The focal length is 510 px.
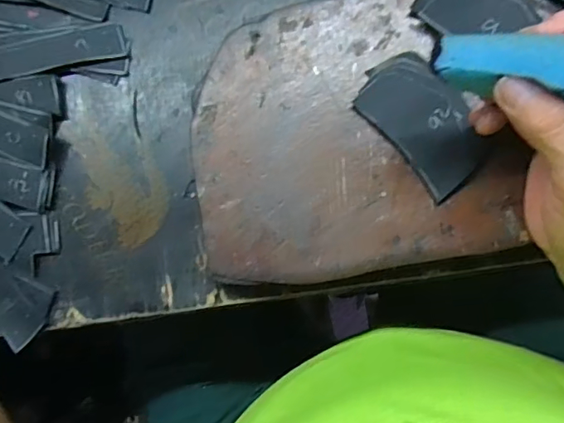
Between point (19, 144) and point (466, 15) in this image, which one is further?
point (19, 144)

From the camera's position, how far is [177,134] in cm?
35.0

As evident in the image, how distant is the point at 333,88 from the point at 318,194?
6.7 centimetres

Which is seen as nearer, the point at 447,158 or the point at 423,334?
the point at 447,158

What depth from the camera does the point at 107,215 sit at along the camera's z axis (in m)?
0.347

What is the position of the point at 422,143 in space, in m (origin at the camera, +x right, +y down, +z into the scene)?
(0.083, -0.040, 0.310)

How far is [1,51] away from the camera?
0.363 m

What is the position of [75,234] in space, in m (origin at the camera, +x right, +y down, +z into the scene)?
(-0.143, 0.016, 0.349)

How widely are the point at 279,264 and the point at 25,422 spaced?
99.0 centimetres

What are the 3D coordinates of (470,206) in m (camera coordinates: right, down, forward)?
(0.110, -0.002, 0.307)

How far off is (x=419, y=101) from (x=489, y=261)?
107 mm

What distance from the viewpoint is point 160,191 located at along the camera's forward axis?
34.7cm

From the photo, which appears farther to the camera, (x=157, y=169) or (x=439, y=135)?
(x=157, y=169)

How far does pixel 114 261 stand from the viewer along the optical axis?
1.132 feet

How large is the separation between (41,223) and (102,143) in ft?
0.228

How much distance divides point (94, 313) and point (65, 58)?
0.177 m

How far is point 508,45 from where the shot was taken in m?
0.239

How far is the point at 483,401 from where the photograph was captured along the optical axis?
0.966 feet

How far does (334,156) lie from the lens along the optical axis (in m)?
0.319

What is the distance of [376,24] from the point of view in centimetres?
32.6

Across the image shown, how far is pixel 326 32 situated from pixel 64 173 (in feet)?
0.655
